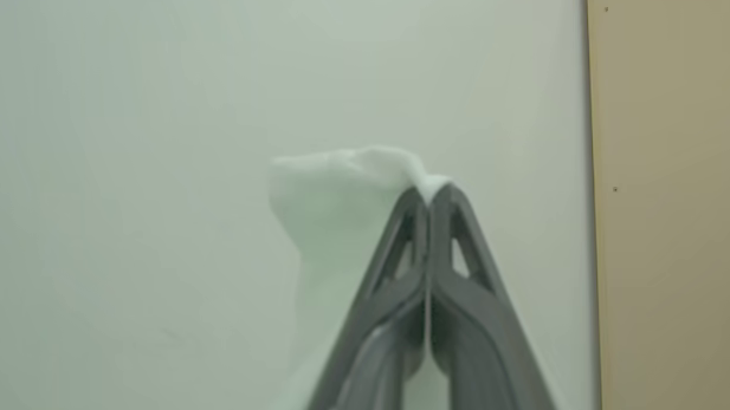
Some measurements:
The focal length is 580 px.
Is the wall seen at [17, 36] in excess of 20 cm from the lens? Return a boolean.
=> True
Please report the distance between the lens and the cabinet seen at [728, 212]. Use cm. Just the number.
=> 93.2
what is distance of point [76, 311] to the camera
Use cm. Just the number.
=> 49.5
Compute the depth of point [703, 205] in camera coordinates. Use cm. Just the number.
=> 95.9
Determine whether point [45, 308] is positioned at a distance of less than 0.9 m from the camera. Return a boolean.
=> True
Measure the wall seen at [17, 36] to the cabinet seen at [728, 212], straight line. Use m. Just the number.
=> 1.028
